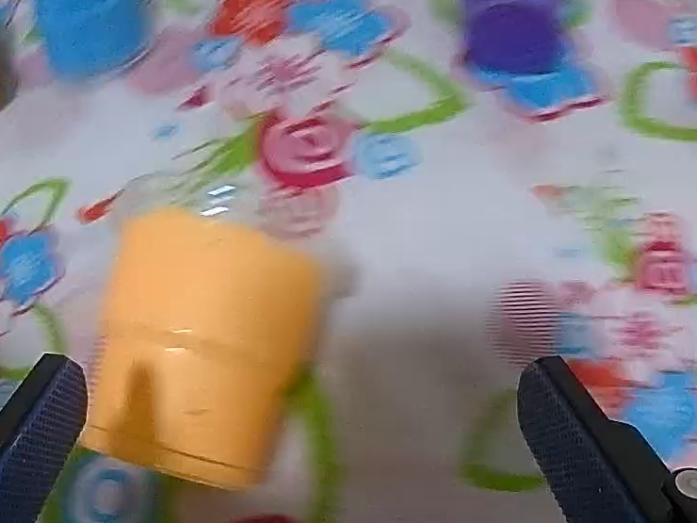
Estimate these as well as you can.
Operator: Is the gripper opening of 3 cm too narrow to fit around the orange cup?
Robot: yes
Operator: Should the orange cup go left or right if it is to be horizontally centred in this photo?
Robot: right
